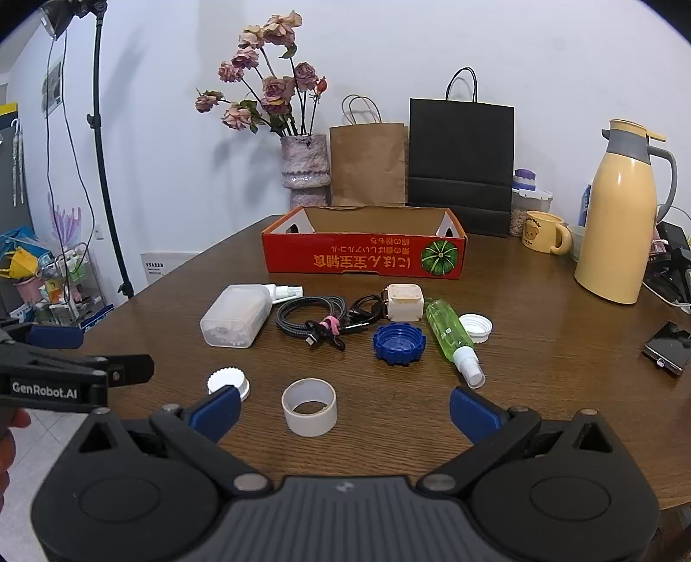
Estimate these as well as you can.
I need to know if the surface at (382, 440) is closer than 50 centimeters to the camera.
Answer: yes
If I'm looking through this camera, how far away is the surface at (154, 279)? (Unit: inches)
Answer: around 51.3 inches
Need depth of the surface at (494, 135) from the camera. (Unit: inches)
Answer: around 23.7 inches
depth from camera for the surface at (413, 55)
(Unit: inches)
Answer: around 25.1 inches
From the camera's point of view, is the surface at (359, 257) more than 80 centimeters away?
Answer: no
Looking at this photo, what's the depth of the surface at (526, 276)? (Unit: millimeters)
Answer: around 506 millimeters
